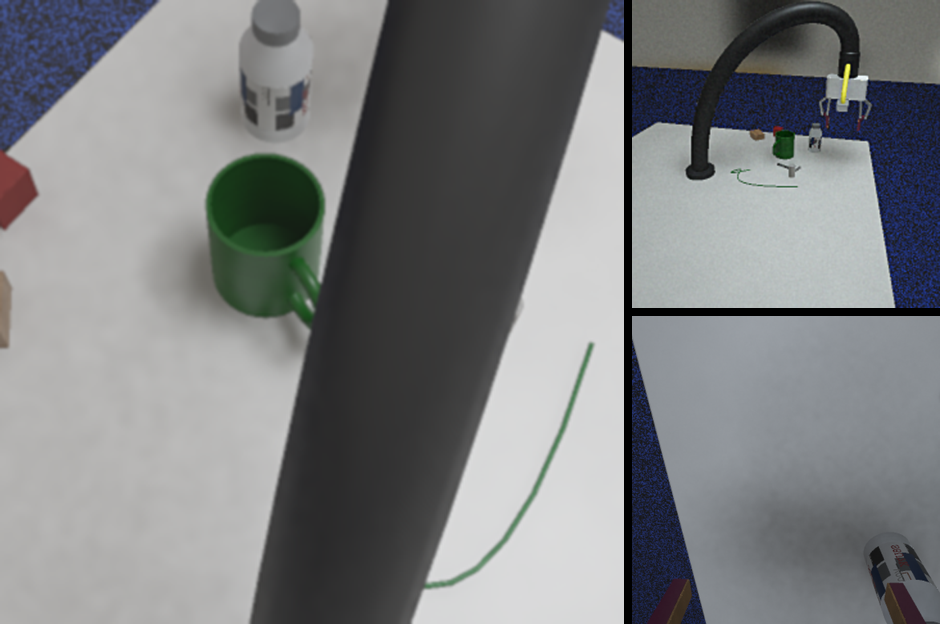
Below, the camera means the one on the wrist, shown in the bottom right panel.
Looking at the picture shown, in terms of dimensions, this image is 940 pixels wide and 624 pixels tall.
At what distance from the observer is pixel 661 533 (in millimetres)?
1062

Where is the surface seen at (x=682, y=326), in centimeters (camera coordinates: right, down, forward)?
(-7.7, -10.7, 20.4)

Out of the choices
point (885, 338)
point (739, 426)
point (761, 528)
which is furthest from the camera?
point (761, 528)

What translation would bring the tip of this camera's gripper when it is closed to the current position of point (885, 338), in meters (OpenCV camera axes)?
(0.072, -0.154, 0.072)

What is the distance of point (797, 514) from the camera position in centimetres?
26.6

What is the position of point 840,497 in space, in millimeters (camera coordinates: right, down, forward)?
(51, 26, 257)

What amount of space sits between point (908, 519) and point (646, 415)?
862 millimetres

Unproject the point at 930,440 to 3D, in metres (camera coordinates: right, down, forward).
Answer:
(0.123, -0.025, 0.232)

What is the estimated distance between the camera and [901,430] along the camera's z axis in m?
0.230

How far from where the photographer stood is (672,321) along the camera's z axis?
20.3 centimetres

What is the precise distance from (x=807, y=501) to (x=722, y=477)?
8.2 centimetres

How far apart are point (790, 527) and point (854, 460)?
9.1cm

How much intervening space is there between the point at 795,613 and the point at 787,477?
0.177 meters

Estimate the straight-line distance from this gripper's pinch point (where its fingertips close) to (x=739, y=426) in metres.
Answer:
0.145

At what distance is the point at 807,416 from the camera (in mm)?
228

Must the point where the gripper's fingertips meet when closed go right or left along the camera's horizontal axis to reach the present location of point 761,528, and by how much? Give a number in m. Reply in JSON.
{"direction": "left", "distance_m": 0.025}

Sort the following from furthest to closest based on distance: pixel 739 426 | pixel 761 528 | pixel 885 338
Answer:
pixel 761 528 → pixel 739 426 → pixel 885 338

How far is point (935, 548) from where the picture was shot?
277mm

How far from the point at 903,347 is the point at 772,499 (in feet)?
0.544

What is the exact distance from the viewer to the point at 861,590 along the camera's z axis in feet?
0.993

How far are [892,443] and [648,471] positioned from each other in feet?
3.024

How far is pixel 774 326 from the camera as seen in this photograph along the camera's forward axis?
0.202 meters

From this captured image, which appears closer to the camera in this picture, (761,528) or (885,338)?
(885,338)

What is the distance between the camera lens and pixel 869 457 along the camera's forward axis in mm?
240

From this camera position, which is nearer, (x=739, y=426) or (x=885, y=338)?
(x=885, y=338)
